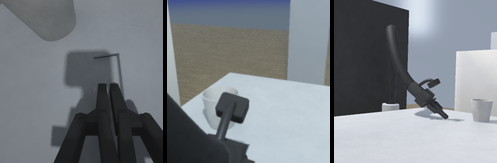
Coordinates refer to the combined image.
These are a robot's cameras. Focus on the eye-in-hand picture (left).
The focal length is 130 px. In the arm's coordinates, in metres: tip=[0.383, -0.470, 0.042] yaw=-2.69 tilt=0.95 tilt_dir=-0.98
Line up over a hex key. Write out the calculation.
Hex key: pixel (118, 69)
Where the gripper would land if lowered vertically: (108, 91)
Offset right in the picture: about 0.013 m
Offset up in the picture: about 0.024 m
Picture right, in the arm's axes = (cos(yaw), sin(yaw)) = (cos(-2.69), sin(-2.69)) = (-0.900, -0.436)
Picture up, in the arm's axes = (-sin(yaw), cos(yaw)) = (0.436, -0.900)
Move = offset right * picture right + offset up * picture up = 0.013 * (-0.900, -0.436) + 0.024 * (0.436, -0.900) = (-0.001, -0.027) m
Target = tip + move = (0.383, -0.470) + (-0.001, -0.027) = (0.382, -0.497) m
Distance to move = sqrt((-0.001)^2 + (-0.027)^2) = 0.027 m
Lined up to begin with (within 0.02 m)? 0.027 >= 0.02, so no
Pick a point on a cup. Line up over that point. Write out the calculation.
Cup: pixel (38, 6)
Where the gripper would land if lowered vertically: (108, 91)
Offset right in the picture: about -0.063 m
Offset up in the picture: about 0.075 m
Picture right, in the arm's axes = (cos(yaw), sin(yaw)) = (cos(-2.69), sin(-2.69)) = (-0.900, -0.436)
Picture up, in the arm's axes = (-sin(yaw), cos(yaw)) = (0.436, -0.900)
Move = offset right * picture right + offset up * picture up = -0.063 * (-0.900, -0.436) + 0.075 * (0.436, -0.900) = (0.089, -0.040) m
Target = tip + move = (0.383, -0.470) + (0.089, -0.040) = (0.472, -0.510) m
Distance to move = sqrt(0.089^2 + (-0.040)^2) = 0.098 m
Lined up to begin with (within 0.02 m)? 0.098 >= 0.02, so no
